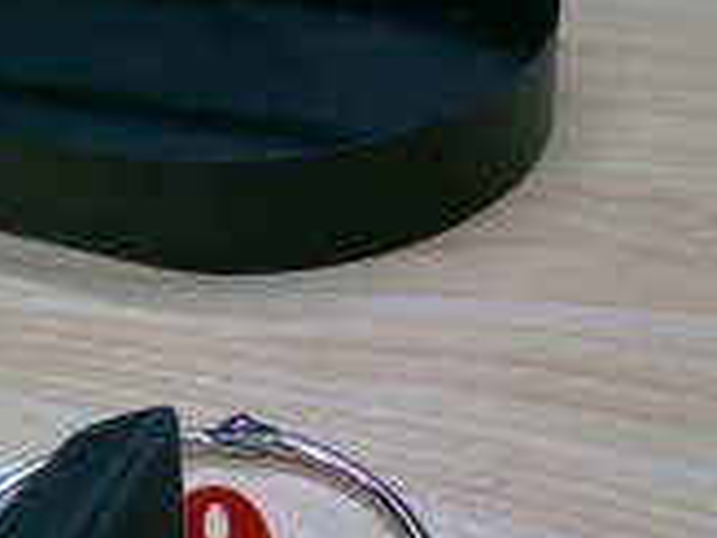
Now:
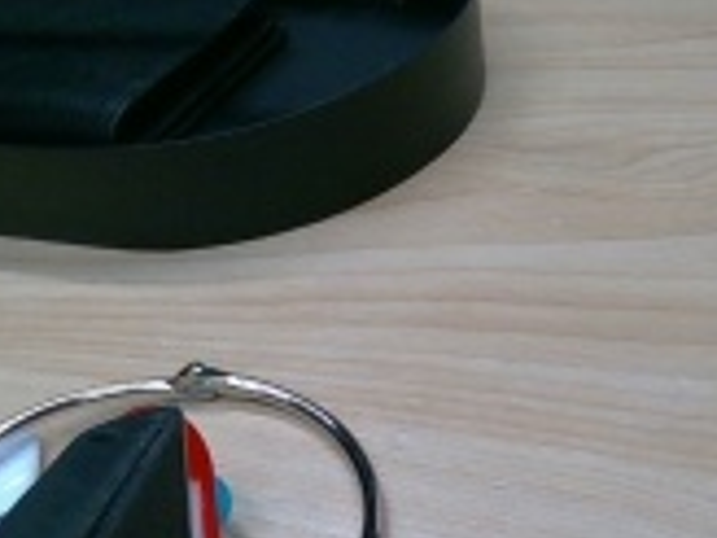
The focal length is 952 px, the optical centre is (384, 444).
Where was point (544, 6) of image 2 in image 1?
[614, 37]
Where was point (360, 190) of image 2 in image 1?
[422, 227]
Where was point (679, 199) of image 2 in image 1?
out of view
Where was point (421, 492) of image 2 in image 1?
out of view
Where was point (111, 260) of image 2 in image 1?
[143, 278]
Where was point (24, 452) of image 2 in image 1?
hidden
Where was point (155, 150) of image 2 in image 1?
[207, 168]
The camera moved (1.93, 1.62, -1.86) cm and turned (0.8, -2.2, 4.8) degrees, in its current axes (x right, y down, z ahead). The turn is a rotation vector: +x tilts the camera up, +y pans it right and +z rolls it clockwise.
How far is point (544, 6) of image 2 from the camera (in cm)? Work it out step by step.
Same point in image 1: (614, 37)
Lens distortion: small
With the camera's turn undone = (614, 37) rotated by (-0.8, 2.2, -4.8) degrees = (617, 30)
Shift in x = 617 - 544 = 73 px
Pixels from centre = 617 - 384 = 233 px
Depth = (focal length * move right - pixels from centre * move ahead) / shift = (952 * 1.93 - 233 * (-1.86)) / 73 = (1837.36 - (-433.38)) / 73 = 2270.74 / 73 = 31.1 cm
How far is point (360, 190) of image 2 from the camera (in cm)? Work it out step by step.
Same point in image 1: (422, 227)
Lens distortion: small
With the camera's turn undone = (422, 227) rotated by (-0.8, 2.2, -4.8) degrees = (441, 237)
Shift in x = 441 - 360 = 81 px
Pixels from centre = 441 - 384 = 57 px
Depth = (focal length * move right - pixels from centre * move ahead) / shift = (952 * 1.93 - 57 * (-1.86)) / 81 = (1837.36 - (-106.02)) / 81 = 1943.38 / 81 = 24.0 cm
